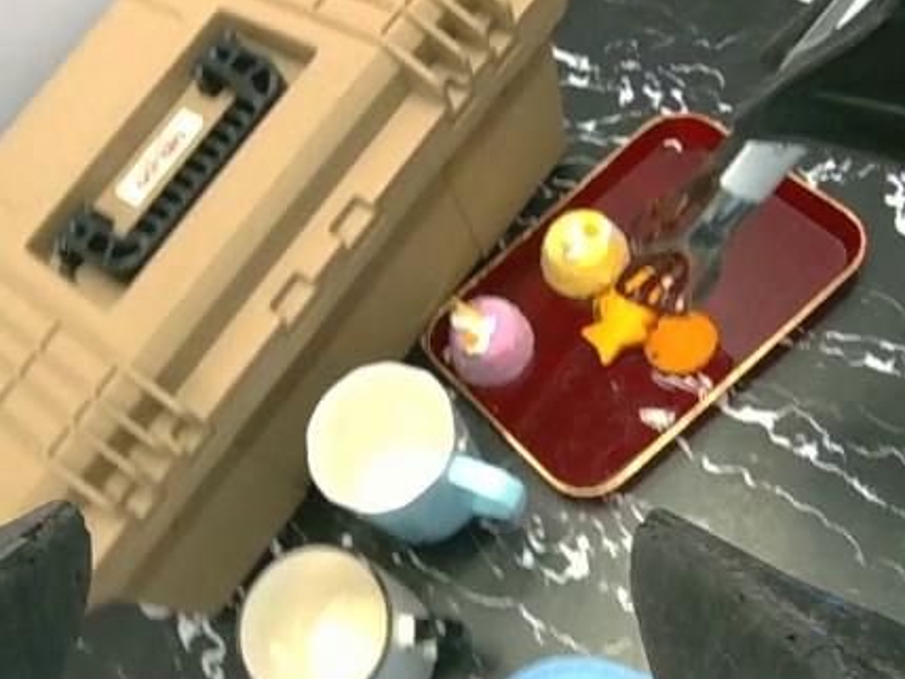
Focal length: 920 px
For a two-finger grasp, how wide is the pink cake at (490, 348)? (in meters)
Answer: 0.053 m
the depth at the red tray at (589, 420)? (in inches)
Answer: 22.1 in
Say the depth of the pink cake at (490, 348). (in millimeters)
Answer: 571 mm
